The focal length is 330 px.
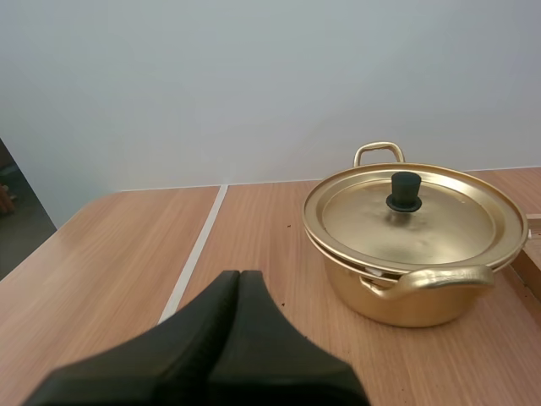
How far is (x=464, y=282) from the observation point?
17.7 cm

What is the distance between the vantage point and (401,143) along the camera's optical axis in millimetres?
454

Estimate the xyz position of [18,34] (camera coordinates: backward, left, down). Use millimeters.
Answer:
(-422, 334, -217)

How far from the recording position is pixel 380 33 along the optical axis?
386 millimetres

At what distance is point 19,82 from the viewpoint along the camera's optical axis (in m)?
0.456

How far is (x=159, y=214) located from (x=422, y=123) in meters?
0.379

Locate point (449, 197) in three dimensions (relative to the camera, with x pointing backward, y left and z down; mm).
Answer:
(-285, -151, -4)

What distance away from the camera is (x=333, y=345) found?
25.3 cm

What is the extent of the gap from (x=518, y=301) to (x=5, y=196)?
2.176m

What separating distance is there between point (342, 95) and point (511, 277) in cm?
27.8

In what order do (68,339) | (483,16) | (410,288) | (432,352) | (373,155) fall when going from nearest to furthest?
(410,288)
(432,352)
(68,339)
(483,16)
(373,155)

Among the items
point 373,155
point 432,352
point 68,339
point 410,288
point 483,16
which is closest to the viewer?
point 410,288

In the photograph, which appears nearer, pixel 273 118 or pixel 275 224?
pixel 275 224

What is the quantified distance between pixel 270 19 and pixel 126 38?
185mm

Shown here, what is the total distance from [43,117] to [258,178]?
0.331 metres

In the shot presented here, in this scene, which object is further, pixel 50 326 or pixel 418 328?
pixel 50 326

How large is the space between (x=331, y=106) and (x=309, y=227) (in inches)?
9.09

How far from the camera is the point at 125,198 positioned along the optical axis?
51.4cm

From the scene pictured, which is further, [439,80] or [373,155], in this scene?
[373,155]

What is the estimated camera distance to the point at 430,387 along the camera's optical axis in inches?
8.57

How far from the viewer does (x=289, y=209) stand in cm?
43.2

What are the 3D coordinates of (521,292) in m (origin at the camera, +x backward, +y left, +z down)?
(-0.276, -0.208, 0.076)

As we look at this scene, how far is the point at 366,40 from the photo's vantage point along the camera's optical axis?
39.1 cm
